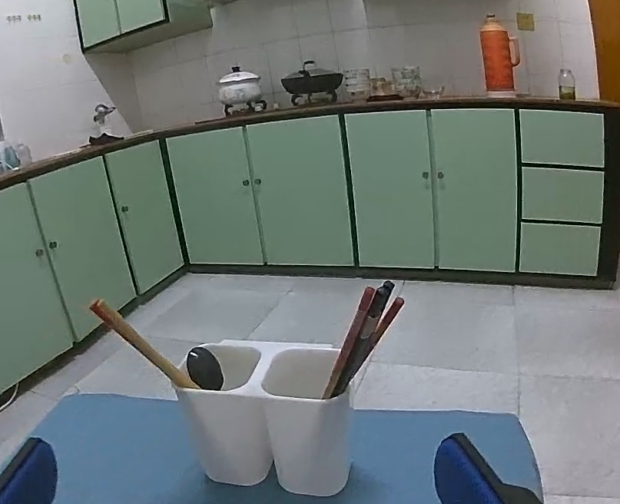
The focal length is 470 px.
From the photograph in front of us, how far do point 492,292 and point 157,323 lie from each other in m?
1.45

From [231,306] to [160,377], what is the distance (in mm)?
570

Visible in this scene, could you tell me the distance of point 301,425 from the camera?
35.5cm

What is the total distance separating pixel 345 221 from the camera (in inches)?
84.34

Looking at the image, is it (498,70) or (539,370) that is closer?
(539,370)

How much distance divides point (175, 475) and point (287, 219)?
1.85 m

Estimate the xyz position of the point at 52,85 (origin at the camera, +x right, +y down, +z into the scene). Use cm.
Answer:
(-136.4, -95.6, 219.4)

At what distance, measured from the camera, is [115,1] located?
2.19 meters

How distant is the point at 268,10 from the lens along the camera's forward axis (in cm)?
241.7

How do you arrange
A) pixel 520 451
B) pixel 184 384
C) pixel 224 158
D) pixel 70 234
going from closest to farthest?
pixel 184 384
pixel 520 451
pixel 70 234
pixel 224 158

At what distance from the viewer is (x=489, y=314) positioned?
1.72m

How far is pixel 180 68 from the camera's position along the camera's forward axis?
2707 mm

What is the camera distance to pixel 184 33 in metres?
2.57

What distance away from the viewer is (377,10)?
2.24 metres

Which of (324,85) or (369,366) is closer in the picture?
(369,366)

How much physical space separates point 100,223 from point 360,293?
3.828ft

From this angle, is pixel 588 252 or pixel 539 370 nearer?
pixel 539 370

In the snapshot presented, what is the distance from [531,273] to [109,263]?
184.7cm

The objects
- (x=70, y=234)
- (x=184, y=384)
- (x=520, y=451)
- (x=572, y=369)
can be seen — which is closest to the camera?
(x=184, y=384)

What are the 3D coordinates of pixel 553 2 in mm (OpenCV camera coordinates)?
(1265, -1278, 1915)

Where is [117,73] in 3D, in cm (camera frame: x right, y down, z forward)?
(-118.0, -117.5, 268.6)

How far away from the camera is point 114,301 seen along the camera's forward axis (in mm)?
1960

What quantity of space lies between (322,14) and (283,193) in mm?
1058
